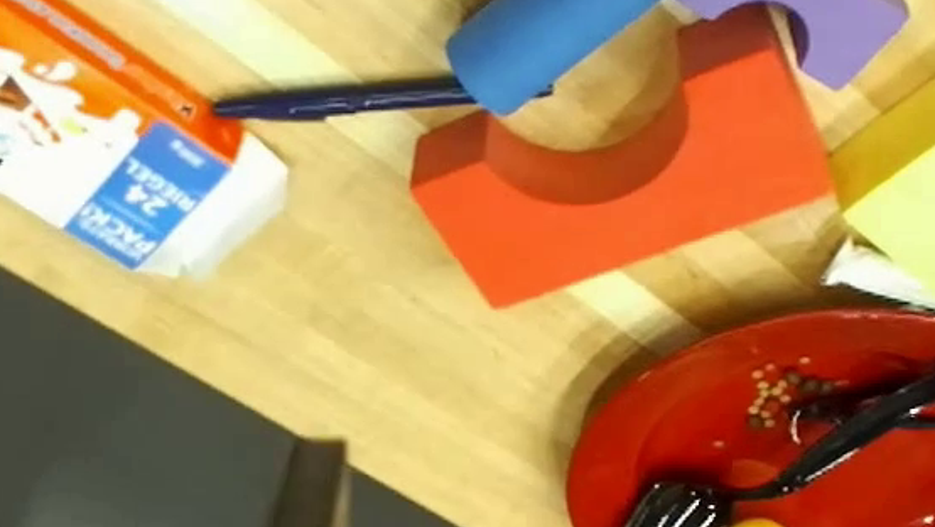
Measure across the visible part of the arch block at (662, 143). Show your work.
Real size: about 15.0 cm
Edge pixels: (434, 224), (801, 95)
Size in pixels = sqrt((801 - 434)^2 + (224 - 95)^2) = 389 px
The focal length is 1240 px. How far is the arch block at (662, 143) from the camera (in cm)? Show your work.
Distance = focal length * real size / size in pixels = 1240 * 15.0 / 389 = 47.8 cm
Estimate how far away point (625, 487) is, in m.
0.63
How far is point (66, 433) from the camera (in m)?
2.08
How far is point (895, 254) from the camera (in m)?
0.50
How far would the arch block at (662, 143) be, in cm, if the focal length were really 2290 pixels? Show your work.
Distance = focal length * real size / size in pixels = 2290 * 15.0 / 389 = 88.3 cm
